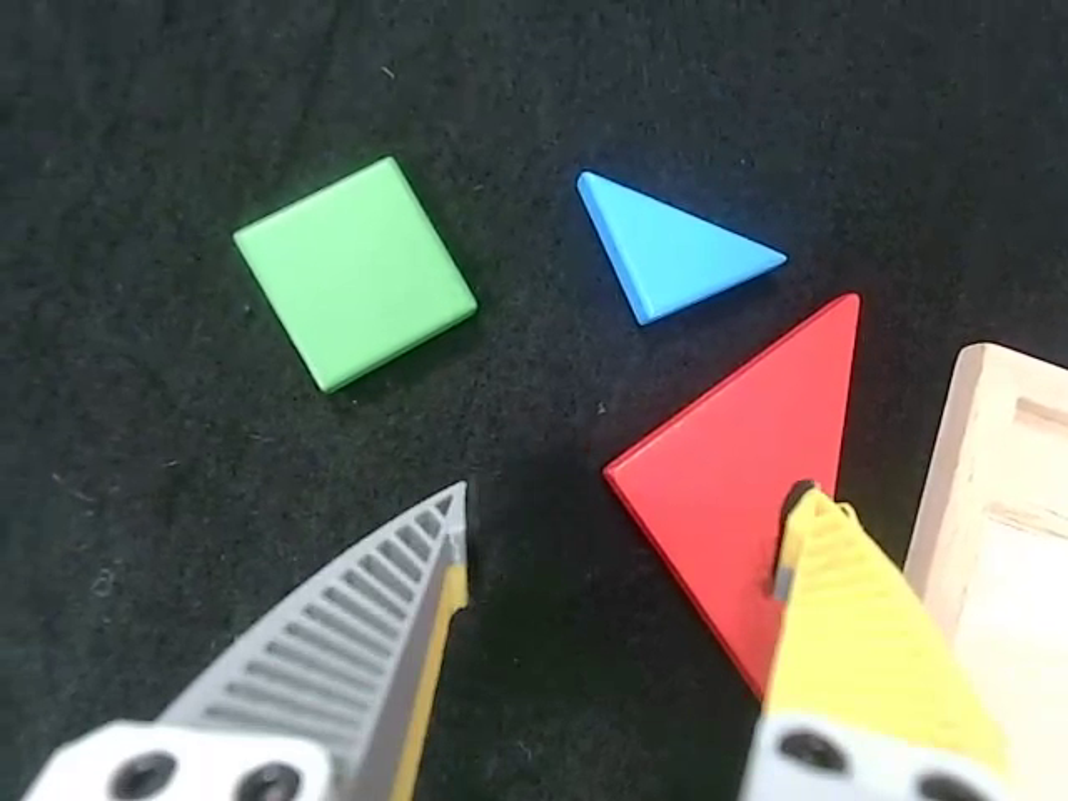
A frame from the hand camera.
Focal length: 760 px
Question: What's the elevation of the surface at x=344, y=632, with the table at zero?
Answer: 5.8 centimetres.

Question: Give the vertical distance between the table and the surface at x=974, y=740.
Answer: 8.6 centimetres.

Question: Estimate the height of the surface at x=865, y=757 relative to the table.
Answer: 9.1 centimetres.

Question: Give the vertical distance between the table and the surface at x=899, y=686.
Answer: 7.8 centimetres.

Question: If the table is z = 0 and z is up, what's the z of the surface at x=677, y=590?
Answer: 0.0 centimetres.

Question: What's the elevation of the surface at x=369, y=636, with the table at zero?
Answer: 5.9 centimetres.

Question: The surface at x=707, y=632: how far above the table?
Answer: 0.0 centimetres.

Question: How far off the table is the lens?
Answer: 15.9 centimetres.

